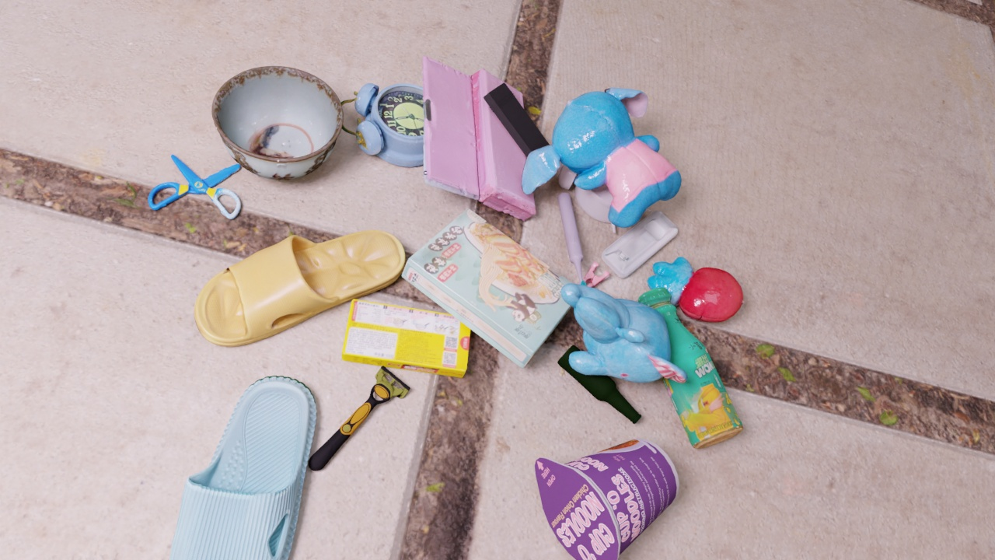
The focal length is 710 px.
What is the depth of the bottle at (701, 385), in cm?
92.3
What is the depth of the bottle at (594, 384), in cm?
90.2
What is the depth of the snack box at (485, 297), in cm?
91.8
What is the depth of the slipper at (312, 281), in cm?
86.2
